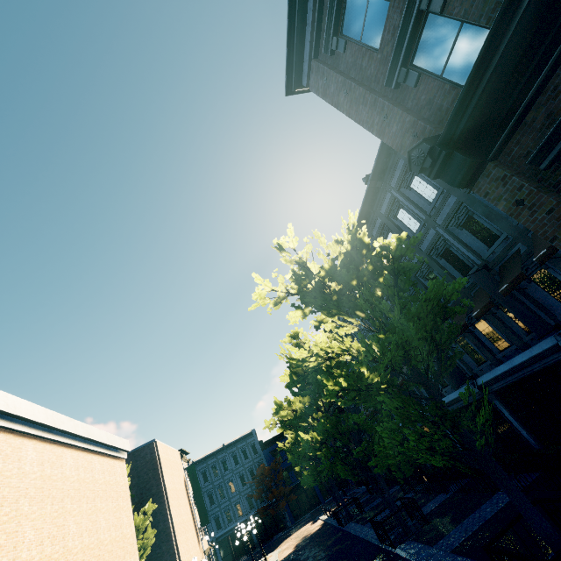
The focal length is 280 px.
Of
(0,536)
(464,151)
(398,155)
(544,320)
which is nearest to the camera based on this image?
(464,151)

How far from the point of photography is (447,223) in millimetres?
11797

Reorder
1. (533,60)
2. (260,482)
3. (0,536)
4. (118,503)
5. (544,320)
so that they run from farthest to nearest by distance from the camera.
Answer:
(260,482) → (118,503) → (544,320) → (0,536) → (533,60)

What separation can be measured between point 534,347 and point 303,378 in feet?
35.1

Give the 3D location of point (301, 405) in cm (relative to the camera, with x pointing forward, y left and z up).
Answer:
(1670, -123, -744)

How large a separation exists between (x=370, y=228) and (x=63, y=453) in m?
17.9

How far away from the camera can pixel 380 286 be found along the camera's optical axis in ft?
26.2

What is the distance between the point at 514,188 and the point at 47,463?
16307 mm

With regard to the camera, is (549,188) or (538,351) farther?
(538,351)

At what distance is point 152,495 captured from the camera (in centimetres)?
2088

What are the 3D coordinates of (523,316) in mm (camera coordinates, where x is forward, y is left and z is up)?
(9570, -8299, -1211)

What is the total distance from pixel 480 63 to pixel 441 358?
6792 millimetres

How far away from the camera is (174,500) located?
22234 mm

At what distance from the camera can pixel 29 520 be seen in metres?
8.61

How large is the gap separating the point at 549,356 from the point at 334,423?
953cm

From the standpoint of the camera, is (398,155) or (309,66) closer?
(309,66)

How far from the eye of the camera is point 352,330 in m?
9.12

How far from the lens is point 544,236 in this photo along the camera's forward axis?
5.34 metres

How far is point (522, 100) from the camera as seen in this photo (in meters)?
5.17

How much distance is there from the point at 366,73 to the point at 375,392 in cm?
917

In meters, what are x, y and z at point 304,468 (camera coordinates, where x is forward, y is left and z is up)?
(33.09, -2.84, -22.18)

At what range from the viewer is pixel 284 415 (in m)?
16.5
